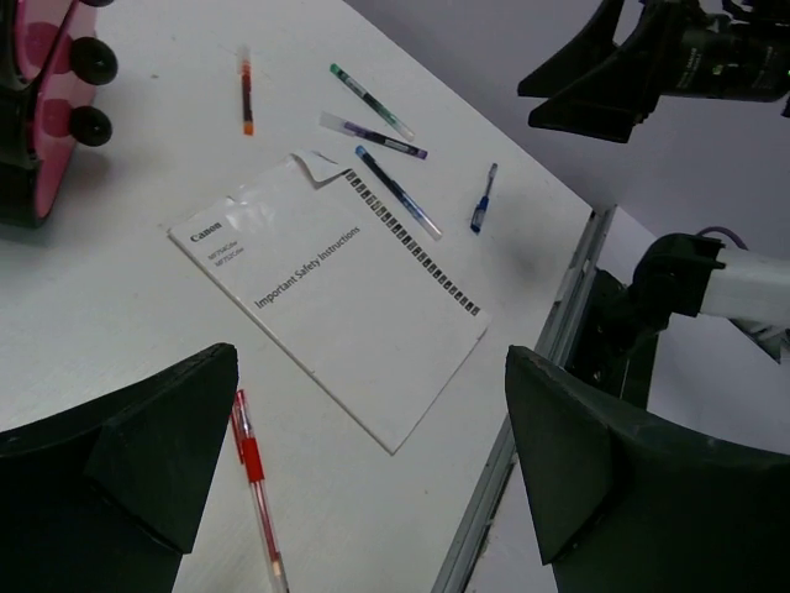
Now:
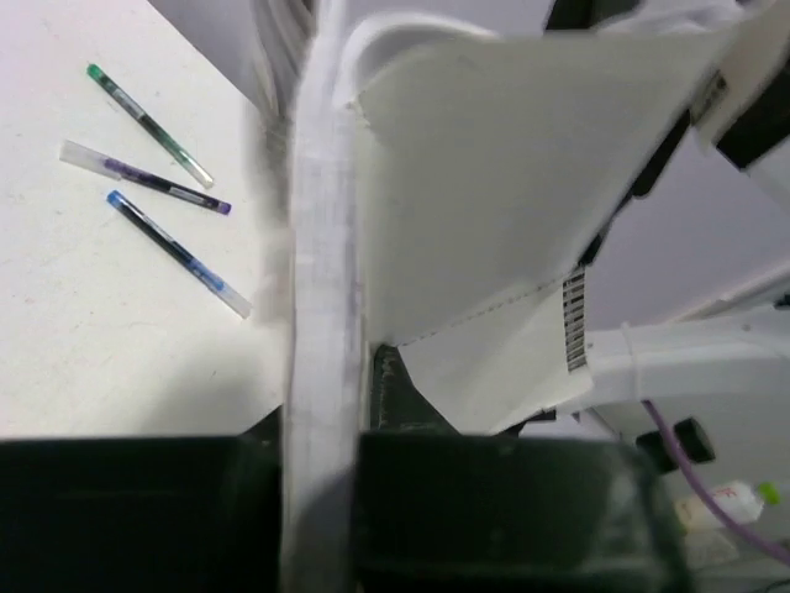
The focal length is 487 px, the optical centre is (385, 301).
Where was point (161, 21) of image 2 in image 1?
[371, 27]
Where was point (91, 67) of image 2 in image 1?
[332, 65]
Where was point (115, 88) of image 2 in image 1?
[347, 77]
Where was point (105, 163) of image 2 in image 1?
[345, 125]
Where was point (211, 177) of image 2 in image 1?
[412, 132]
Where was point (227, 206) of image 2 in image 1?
[424, 153]
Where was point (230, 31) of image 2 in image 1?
[421, 25]
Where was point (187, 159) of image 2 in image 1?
[395, 121]
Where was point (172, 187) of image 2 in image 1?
[387, 140]
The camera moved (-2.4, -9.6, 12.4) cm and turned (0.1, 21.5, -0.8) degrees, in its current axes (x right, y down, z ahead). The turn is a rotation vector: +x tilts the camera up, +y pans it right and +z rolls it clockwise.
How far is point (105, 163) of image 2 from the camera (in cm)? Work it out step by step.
In image 1: (345, 125)
Lens distortion: small
With the camera's turn undone = (345, 125) rotated by (-0.1, -21.5, 0.8) degrees = (148, 105)
Disparity in y = 105 − 163 = -58 px
Pixels from centre = 105 − 301 = -196 px
Depth = (focal length × move down − pixels from centre × move ahead) ÷ disparity = (487 × (-9.6) − (-196) × 12.4) ÷ (-58) = (-4675.2 − (-2430.4)) ÷ (-58) = -2244.8 ÷ (-58) = 38.7 cm
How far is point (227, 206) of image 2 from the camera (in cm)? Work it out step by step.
In image 1: (424, 153)
Lens distortion: small
With the camera's turn undone = (424, 153) rotated by (-0.1, -21.5, 0.8) degrees = (239, 147)
Disparity in y = 147 − 206 = -59 px
Pixels from centre = 147 − 301 = -154 px
Depth = (focal length × move down − pixels from centre × move ahead) ÷ disparity = (487 × (-9.6) − (-154) × 12.4) ÷ (-59) = (-4675.2 − (-1909.6)) ÷ (-59) = -2765.6 ÷ (-59) = 46.9 cm
